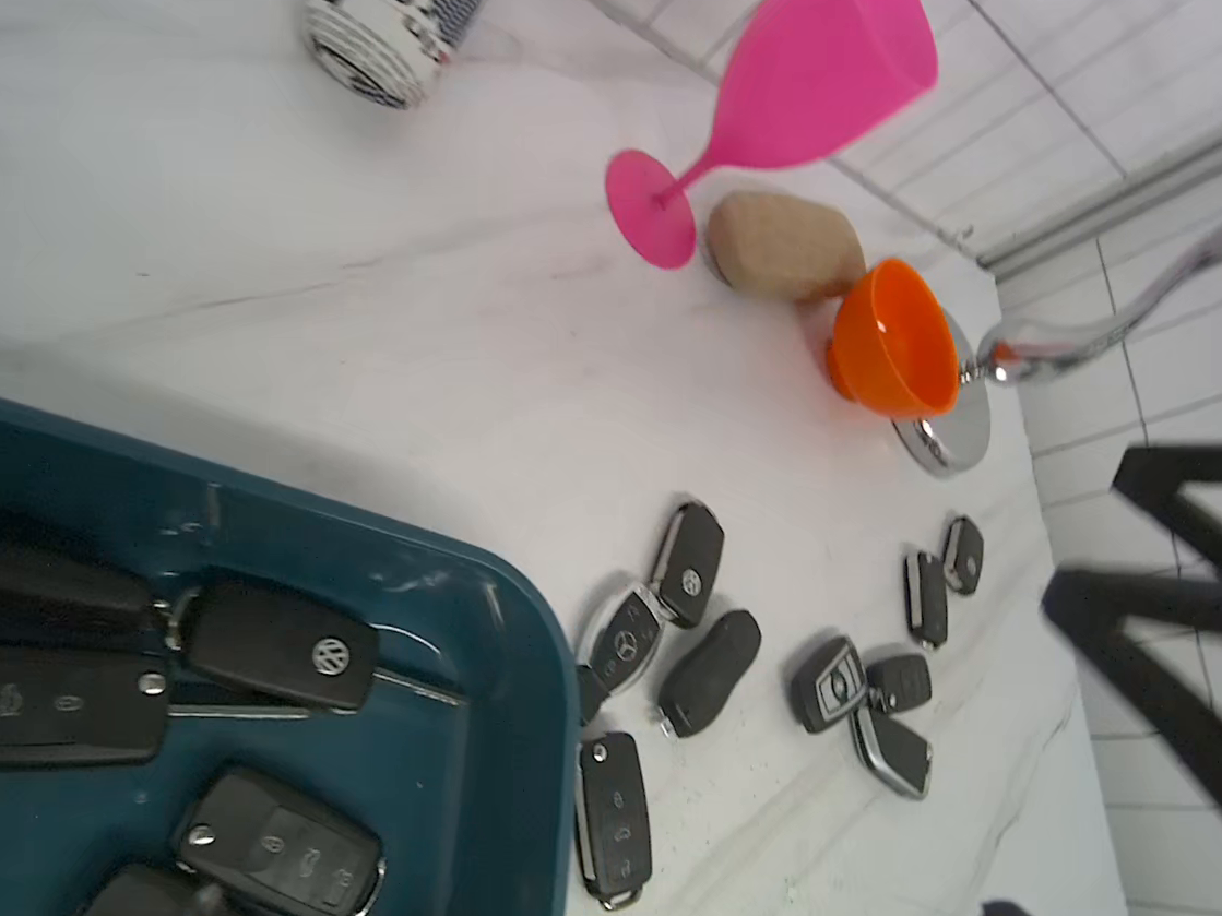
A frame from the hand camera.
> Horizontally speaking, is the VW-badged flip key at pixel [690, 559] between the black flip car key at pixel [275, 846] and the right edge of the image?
yes
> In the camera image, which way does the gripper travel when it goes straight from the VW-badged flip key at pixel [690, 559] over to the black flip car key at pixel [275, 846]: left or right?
left
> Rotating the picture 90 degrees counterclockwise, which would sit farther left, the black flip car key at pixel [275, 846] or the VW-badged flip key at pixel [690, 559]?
the VW-badged flip key
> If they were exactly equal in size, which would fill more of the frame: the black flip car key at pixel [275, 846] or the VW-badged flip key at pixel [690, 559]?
the black flip car key
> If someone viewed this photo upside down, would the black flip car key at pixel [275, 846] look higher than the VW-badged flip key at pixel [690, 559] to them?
yes
